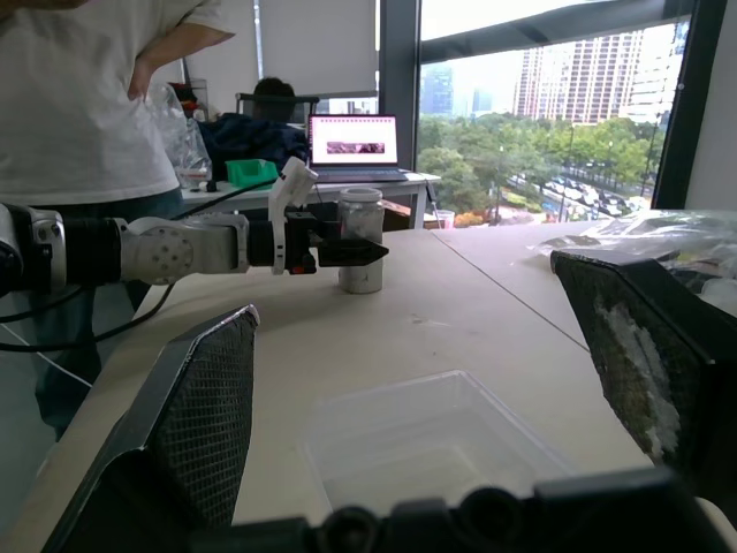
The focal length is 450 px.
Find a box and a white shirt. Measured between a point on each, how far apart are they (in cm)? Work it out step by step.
Box: at (432, 442), depth: about 26.7 cm
White shirt: at (92, 92), depth: about 100.8 cm
Gap across the image: about 83.5 cm
Depth gap = 100.8 - 26.7 = 74.1 cm
Total distance = sqrt(gap across the image^2 + depth gap^2) = sqrt(83.5^2 + 74.1^2) = 111.6 cm
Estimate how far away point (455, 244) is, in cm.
69.4
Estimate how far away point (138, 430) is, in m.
0.061
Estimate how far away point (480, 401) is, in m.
0.305
